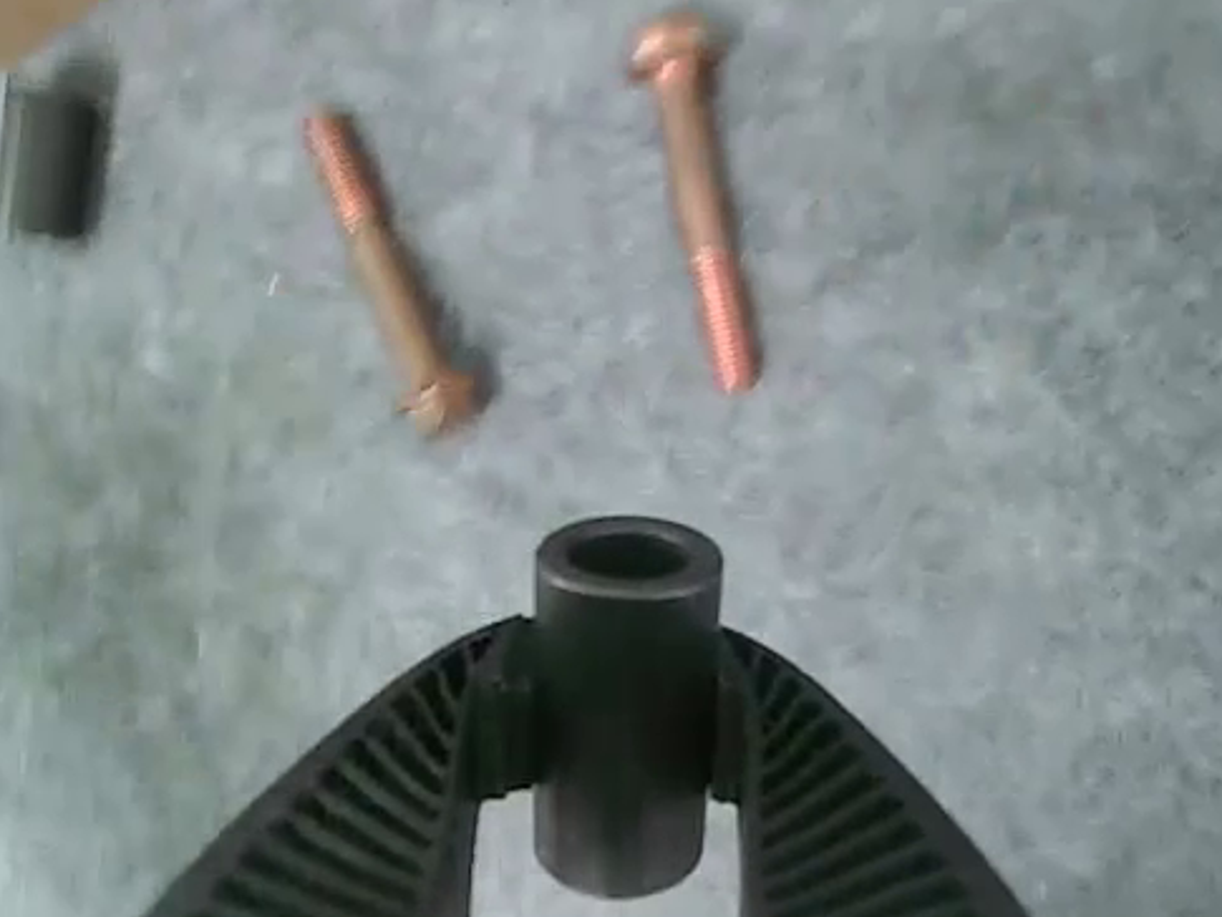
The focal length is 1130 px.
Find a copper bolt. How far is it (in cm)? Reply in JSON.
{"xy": [442, 401], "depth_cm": 24.0}
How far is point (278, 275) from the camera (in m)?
0.261
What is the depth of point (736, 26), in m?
0.238
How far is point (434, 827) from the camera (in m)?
0.095
